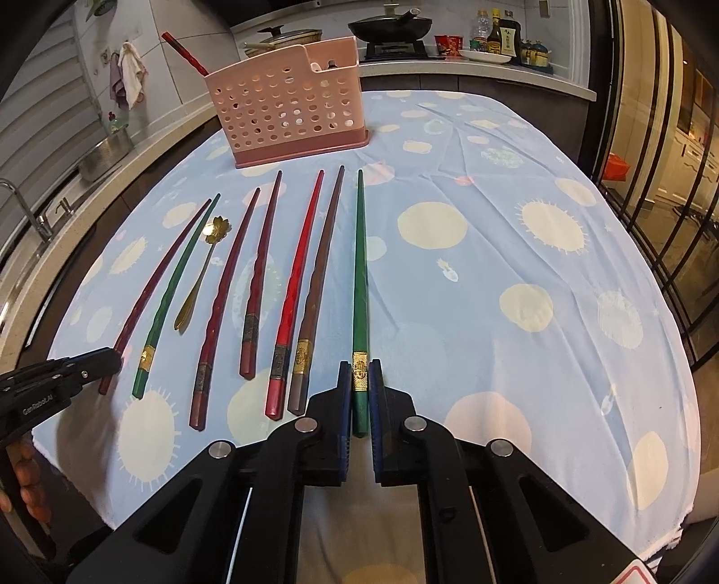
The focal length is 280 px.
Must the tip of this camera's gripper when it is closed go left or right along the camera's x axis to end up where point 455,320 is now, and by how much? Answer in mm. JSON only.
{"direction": "right", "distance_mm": 50}

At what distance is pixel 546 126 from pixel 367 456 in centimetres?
107.9

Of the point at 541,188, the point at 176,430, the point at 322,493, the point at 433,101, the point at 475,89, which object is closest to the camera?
the point at 322,493

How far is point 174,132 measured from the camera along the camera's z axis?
53.1 cm

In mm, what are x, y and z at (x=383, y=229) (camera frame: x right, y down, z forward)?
(16, -53, 198)

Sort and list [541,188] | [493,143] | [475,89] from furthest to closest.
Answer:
[475,89] > [493,143] > [541,188]

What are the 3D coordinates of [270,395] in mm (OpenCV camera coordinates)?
(-46, 47, 130)

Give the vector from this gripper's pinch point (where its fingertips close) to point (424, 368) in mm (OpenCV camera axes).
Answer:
(30, -4, 3)

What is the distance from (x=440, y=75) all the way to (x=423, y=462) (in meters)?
0.93

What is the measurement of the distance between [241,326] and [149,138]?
3.464 ft

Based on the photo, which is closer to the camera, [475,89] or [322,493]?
[322,493]

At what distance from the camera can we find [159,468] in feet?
0.35

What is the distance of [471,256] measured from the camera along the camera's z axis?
0.566 feet

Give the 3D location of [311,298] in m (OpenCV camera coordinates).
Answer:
(-0.030, -0.002, 0.166)

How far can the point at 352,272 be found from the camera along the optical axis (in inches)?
6.95

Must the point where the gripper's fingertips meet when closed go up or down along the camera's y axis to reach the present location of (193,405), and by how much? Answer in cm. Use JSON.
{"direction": "down", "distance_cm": 2.2}

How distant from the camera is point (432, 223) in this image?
196 millimetres

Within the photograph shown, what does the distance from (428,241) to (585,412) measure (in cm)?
14.7

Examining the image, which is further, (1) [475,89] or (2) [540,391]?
(1) [475,89]

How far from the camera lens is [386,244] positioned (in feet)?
0.62

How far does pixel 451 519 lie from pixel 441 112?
491 millimetres

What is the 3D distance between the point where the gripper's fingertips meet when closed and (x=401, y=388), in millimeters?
19

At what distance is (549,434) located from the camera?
3.91 inches

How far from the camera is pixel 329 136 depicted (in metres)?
0.29

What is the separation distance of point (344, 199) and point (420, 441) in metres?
0.21

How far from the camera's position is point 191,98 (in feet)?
2.26

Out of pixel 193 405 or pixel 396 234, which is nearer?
pixel 193 405
